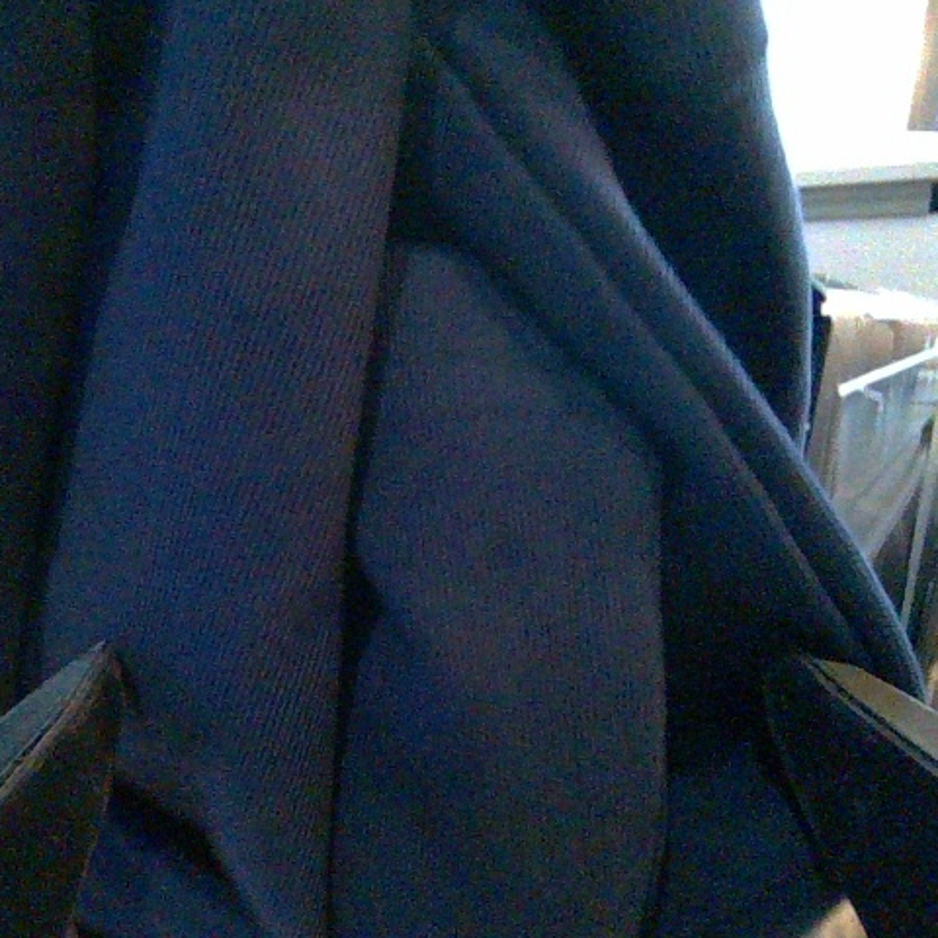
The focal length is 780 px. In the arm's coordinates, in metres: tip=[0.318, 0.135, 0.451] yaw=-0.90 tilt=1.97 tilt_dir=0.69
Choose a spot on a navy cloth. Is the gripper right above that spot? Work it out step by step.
Navy cloth: pixel (317, 391)
Spot straight below the gripper: (419, 652)
Offset right in the image ≈ -0.014 m
Offset up in the image ≈ -0.010 m, after correcting for the viewing angle (in raw pixels, the point is above the landing spot)
Image right, in the arm's axes = (cos(yaw), sin(yaw)) = (cos(-0.90), sin(-0.90)) = (0.622, -0.783)
Image up, in the arm's axes = (-sin(yaw), cos(yaw)) = (0.783, 0.622)
Move = offset right × image right + offset up × image up = -0.014 × (0.622, -0.783) + (-0.010) × (0.783, 0.622) = (-0.017, 0.005) m
New position = tip + move = (0.318, 0.135) + (-0.017, 0.005) = (0.301, 0.140) m
Length of the move = √((-0.017)² + 0.005²) = 0.018 m
Lined up (within 0.02 m)? 0.018 < 0.02, so yes
